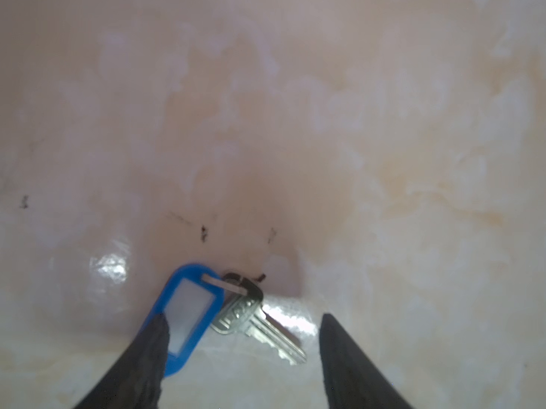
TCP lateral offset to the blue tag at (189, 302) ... left by 0.019 metres
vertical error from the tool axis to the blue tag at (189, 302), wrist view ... up by 0.005 metres
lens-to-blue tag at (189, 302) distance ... 0.098 metres
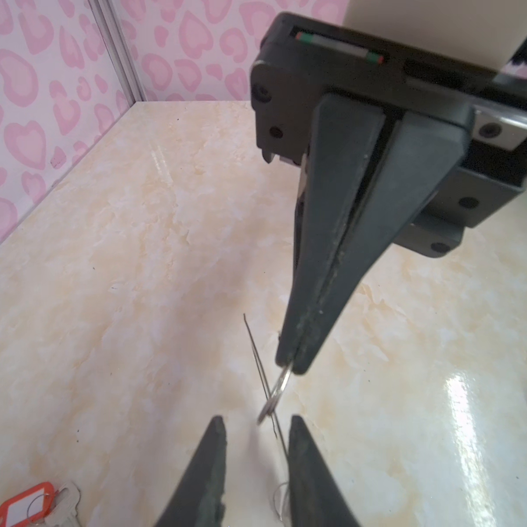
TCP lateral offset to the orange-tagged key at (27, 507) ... left by 0.171 metres
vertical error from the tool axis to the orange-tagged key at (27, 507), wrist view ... down by 0.169 metres
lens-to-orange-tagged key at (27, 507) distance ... 0.225 metres
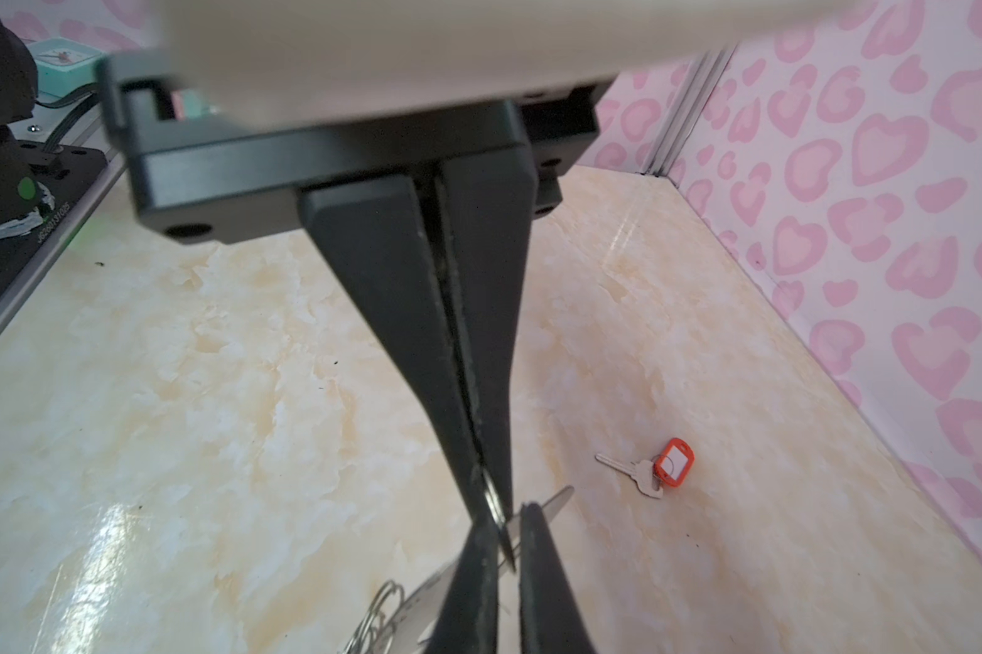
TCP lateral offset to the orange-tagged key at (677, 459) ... right by 0.136 metres
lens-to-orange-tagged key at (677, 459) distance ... 0.332 metres
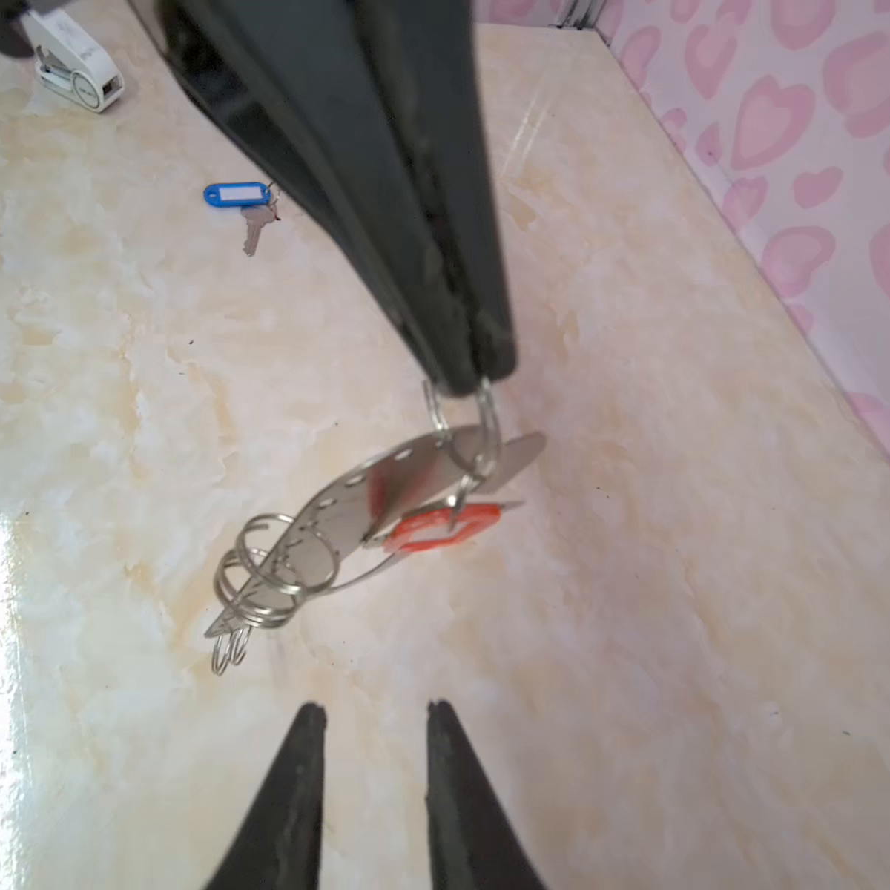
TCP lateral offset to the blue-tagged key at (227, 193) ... left by 0.104 metres
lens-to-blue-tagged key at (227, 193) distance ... 0.368 metres
